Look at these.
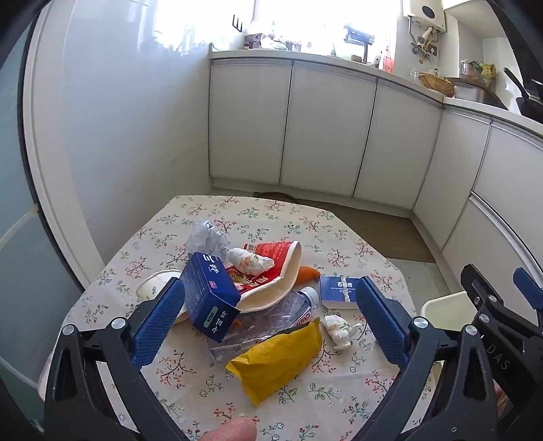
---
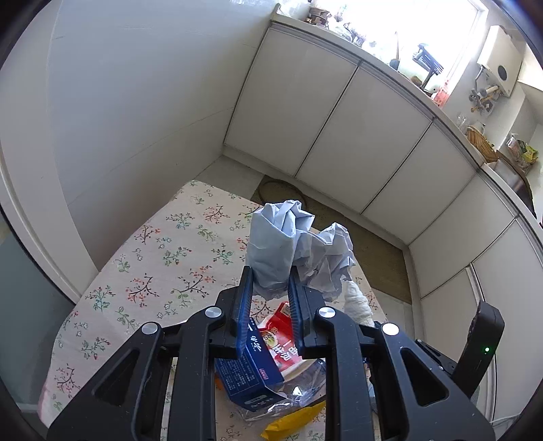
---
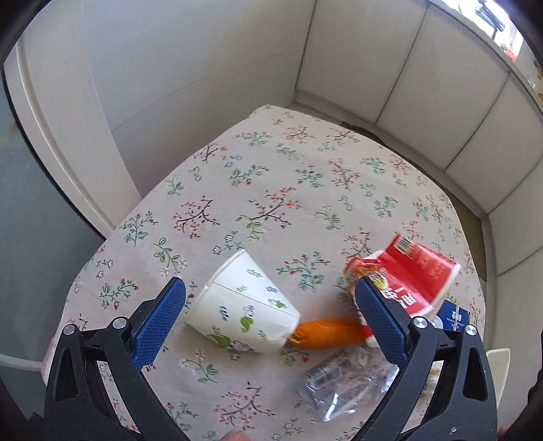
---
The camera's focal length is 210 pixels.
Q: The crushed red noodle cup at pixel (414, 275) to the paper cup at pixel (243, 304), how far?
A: 17.0 cm
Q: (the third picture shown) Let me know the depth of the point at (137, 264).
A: 18.8 cm
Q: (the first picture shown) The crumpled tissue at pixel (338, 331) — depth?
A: 25.4 cm
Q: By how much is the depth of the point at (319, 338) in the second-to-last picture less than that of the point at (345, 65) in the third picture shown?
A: 56.3 cm
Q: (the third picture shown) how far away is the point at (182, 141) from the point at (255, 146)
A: 23.1 cm
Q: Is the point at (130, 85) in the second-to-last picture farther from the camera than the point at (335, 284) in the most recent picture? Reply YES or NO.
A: YES
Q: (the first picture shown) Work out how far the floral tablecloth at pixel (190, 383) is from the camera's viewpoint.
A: 19.0 cm
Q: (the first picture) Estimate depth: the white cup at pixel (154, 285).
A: 26.7 cm
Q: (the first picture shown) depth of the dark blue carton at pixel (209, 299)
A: 21.1 cm
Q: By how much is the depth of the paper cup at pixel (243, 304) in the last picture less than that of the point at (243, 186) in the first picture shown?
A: 100.8 cm
